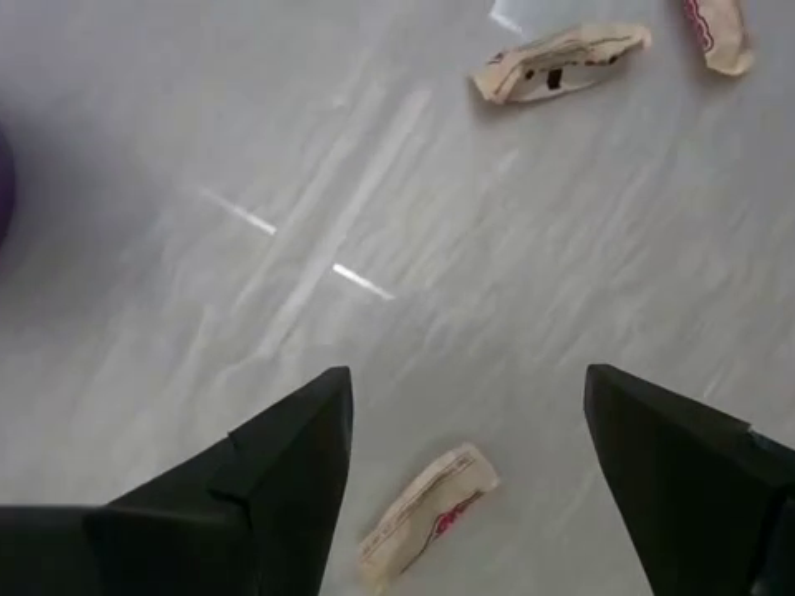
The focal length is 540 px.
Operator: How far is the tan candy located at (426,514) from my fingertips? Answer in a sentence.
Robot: The gap between the jaw tips and the tan candy located at (426,514) is about 5.5 in.
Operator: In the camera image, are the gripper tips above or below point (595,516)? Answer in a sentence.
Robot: The gripper tips appear above point (595,516) in the camera image.
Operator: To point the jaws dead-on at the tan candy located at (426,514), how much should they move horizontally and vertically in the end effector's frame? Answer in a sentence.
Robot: Aligning the claw with the tan candy located at (426,514) in the gripper frame takes 0.2 in left and 4.2 in down.
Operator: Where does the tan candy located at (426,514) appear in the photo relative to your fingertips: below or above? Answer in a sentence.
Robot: In the photo, the tan candy located at (426,514) is below the fingertips.
